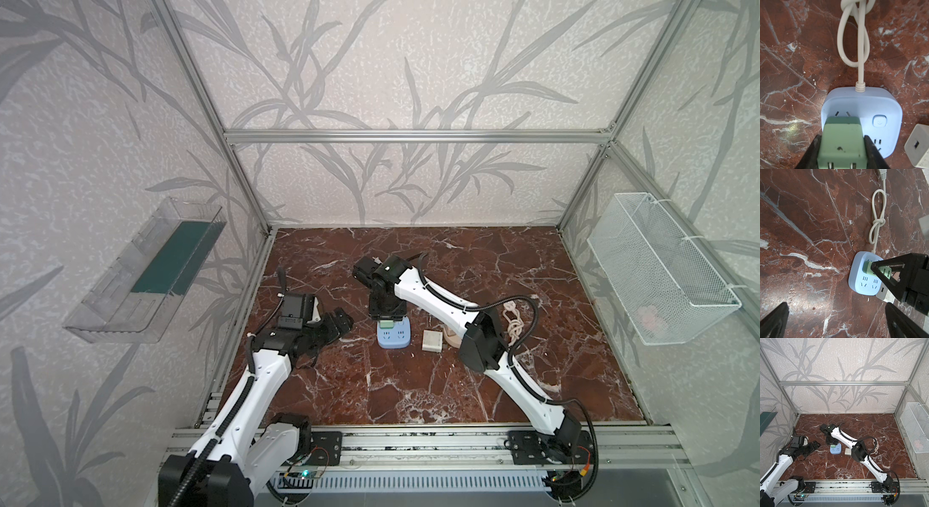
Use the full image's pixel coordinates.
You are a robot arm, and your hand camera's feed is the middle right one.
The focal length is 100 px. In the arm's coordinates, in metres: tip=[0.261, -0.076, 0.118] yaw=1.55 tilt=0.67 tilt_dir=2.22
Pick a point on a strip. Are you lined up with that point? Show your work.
Strip: pixel (863, 285)
Where the gripper would land, going straight down: (806, 278)
Error right in the image ≈ 0.121 m
Error up in the image ≈ -0.027 m
Image right, in the arm's axes = (cos(yaw), sin(yaw)) = (cos(1.55), sin(1.55)) = (0.021, 1.000)
Image up, in the arm's axes = (-sin(yaw), cos(yaw)) = (-1.000, 0.021)
Move = error right × image right + error up × image up = 0.121 × (0.021, 1.000) + (-0.027) × (-1.000, 0.021) = (0.030, 0.120) m
Goal = tip + move = (0.261, -0.076) + (0.030, 0.120) = (0.291, 0.044) m
Distance to move = √(0.030² + 0.120²) = 0.124 m
Lined up (within 0.02 m)? 0.124 ≥ 0.02, so no
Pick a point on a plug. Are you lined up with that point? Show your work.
Plug: pixel (867, 266)
Where the gripper would land, going straight down: (806, 278)
Error right in the image ≈ 0.116 m
Error up in the image ≈ 0.018 m
Image right, in the arm's axes = (cos(yaw), sin(yaw)) = (cos(1.55), sin(1.55)) = (0.021, 1.000)
Image up, in the arm's axes = (-sin(yaw), cos(yaw)) = (-1.000, 0.021)
Move = error right × image right + error up × image up = 0.116 × (0.021, 1.000) + 0.018 × (-1.000, 0.021) = (-0.016, 0.116) m
Goal = tip + move = (0.261, -0.076) + (-0.016, 0.116) = (0.245, 0.040) m
Distance to move = √((-0.016)² + 0.116²) = 0.117 m
Lined up (within 0.02 m)? 0.117 ≥ 0.02, so no
